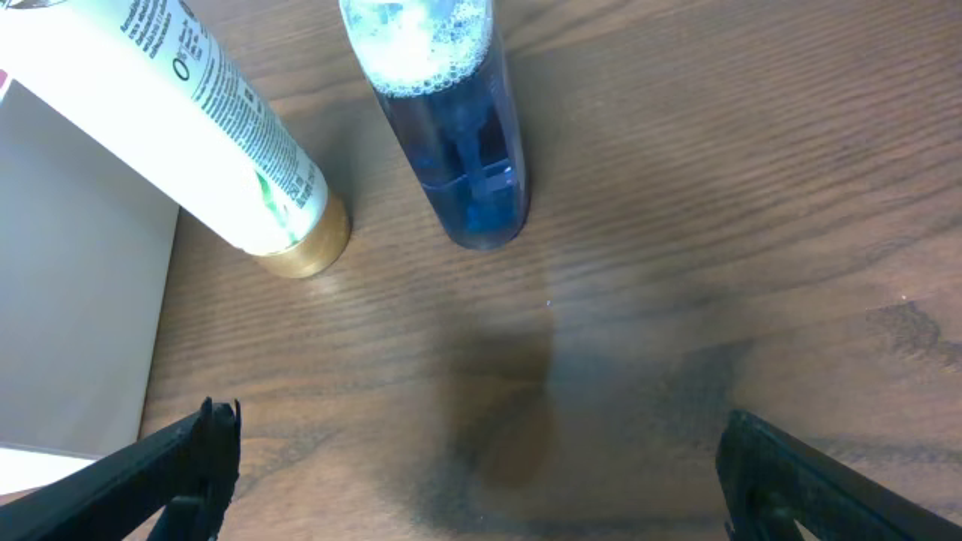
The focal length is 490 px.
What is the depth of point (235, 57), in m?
0.326
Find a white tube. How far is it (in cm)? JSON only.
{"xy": [188, 105], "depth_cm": 14.6}
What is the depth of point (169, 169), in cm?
15.8
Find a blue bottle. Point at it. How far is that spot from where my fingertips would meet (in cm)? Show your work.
Where the fingertips would meet: at (475, 447), depth ≈ 9.5 cm
Blue bottle: at (453, 126), depth ≈ 15.1 cm
Ahead = object depth − fingertip depth = 15.1 − 9.5 = 5.6 cm
Right of the fingertips ≈ -0.7 cm
Down from the fingertips ≈ -7.9 cm
Distance = √(ahead² + right² + down²) = √(5.6² + (-0.7)² + (-7.9)²) = 9.7 cm
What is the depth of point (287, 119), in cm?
28.4
